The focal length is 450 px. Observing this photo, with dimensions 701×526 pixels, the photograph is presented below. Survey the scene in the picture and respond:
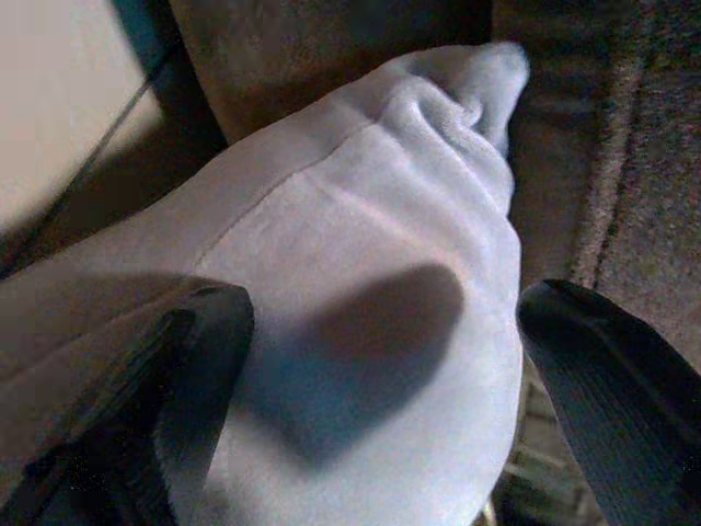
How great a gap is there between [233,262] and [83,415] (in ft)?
0.176

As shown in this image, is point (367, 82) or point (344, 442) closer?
point (344, 442)

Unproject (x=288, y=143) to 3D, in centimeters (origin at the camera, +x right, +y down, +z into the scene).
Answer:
(-1.9, -3.4, 12.9)

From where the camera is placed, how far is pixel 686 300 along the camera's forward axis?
0.131 meters

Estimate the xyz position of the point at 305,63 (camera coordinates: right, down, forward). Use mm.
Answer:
(-19, -75, 169)

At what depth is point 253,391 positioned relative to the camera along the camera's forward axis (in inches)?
3.88

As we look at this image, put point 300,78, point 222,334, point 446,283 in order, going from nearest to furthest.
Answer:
point 222,334 < point 446,283 < point 300,78

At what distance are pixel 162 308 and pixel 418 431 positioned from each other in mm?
66

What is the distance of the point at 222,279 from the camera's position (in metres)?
0.108

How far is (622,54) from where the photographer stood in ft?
0.352

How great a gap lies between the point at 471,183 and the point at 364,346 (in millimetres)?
59

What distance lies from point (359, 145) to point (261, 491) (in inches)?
3.59

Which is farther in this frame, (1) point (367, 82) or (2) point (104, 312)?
(1) point (367, 82)

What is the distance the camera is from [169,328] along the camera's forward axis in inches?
3.04

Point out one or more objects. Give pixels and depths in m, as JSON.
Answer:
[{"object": "fabric", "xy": [372, 308], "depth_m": 0.112}]

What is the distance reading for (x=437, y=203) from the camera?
128mm

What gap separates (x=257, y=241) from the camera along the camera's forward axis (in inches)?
4.46

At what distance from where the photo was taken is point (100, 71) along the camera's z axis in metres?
0.193
